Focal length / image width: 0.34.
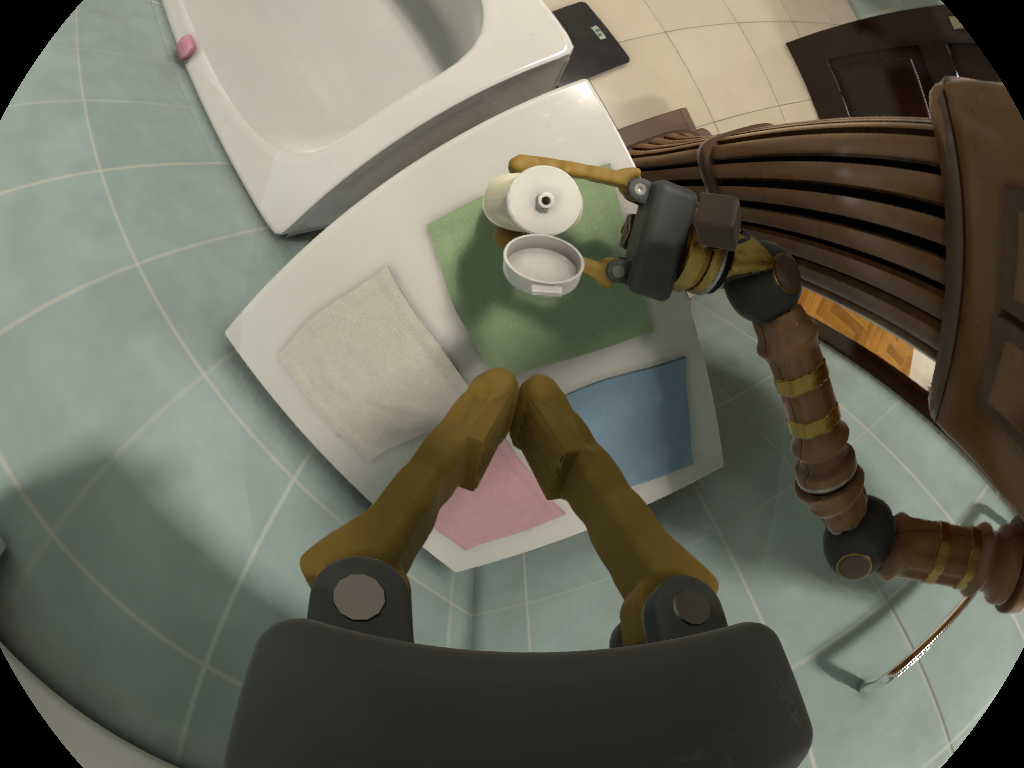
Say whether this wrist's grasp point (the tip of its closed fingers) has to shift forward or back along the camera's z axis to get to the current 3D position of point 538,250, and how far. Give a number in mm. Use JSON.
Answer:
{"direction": "forward", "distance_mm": 38}

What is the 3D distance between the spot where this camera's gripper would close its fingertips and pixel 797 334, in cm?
24.0

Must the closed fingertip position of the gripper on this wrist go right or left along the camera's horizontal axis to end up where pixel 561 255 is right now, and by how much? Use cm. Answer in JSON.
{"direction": "right", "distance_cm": 2.6}

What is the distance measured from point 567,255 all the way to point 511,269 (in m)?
0.04

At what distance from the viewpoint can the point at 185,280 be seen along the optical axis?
33.7 cm

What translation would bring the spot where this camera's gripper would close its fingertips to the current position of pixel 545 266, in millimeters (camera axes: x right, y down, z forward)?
(16, -66, 31)

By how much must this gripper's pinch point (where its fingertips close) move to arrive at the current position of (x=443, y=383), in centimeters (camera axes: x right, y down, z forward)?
(-8.2, -0.7, 27.4)

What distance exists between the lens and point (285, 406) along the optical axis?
1.391 ft

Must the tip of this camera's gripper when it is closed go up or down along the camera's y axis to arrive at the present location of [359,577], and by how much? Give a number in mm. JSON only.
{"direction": "down", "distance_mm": 26}

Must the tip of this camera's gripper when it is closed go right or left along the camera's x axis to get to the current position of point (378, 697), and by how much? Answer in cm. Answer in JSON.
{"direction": "left", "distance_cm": 1.6}

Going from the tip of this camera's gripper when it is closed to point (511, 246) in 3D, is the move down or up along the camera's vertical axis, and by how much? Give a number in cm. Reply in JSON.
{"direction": "up", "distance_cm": 7.5}

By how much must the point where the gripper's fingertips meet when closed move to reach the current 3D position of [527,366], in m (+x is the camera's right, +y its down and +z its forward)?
(0.017, -0.027, 0.266)

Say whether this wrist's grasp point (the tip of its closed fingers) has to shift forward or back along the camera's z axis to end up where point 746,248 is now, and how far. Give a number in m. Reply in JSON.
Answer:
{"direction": "forward", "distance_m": 0.063}

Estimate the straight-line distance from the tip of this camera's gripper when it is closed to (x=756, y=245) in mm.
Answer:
218

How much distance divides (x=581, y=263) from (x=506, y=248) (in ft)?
0.12

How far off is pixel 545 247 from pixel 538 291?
1.64 inches

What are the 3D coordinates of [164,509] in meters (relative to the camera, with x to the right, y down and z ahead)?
(-0.370, 0.134, 0.219)

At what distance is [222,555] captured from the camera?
0.862ft

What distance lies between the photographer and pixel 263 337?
372mm

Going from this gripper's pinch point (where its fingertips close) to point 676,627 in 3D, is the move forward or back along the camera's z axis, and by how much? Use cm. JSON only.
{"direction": "back", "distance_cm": 8.5}
